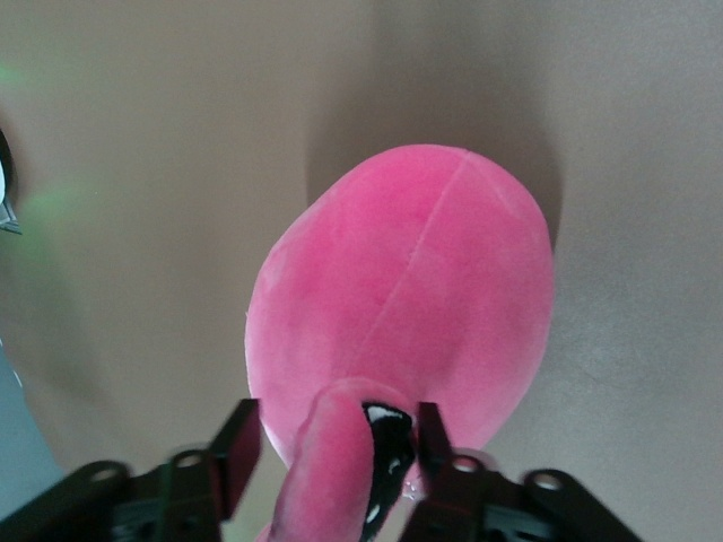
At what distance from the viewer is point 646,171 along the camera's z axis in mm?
191

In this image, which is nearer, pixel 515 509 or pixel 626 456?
pixel 515 509

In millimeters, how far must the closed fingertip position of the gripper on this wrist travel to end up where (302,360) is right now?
34

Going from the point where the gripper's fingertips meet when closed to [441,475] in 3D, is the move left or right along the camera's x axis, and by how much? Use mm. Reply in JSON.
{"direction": "right", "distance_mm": 30}

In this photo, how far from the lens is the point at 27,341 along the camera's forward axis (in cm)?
63.3

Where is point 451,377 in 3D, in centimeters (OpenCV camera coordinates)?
(2.9, 3.5, 14.8)

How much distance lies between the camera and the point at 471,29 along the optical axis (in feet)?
0.654

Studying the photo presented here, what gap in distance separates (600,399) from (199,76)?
1.038 ft

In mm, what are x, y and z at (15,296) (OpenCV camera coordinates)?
(-469, 28, 582)

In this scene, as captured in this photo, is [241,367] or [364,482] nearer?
[364,482]

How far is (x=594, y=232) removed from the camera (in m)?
0.212

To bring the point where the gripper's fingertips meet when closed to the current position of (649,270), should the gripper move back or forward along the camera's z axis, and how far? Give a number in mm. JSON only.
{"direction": "forward", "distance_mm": 43}

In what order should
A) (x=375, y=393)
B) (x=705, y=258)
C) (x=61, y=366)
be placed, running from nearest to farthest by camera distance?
(x=375, y=393) < (x=705, y=258) < (x=61, y=366)

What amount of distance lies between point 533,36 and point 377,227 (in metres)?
0.113

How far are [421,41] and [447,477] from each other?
194mm

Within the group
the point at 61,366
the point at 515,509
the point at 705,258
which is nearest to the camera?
the point at 515,509

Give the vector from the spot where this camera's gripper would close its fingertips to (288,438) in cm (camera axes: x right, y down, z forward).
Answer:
(-1.9, 0.0, 0.2)

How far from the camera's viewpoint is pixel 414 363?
0.143 m

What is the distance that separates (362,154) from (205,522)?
20.7cm

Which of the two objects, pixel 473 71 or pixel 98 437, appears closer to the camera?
pixel 473 71

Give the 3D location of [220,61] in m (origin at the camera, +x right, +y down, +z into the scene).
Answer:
(-0.090, -0.134, 0.271)

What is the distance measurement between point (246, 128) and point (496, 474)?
0.823 feet

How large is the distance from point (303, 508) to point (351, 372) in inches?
1.79

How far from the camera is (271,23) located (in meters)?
0.244

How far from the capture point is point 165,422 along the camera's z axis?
527 mm

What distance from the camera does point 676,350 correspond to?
217mm

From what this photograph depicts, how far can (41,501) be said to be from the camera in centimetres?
9.9
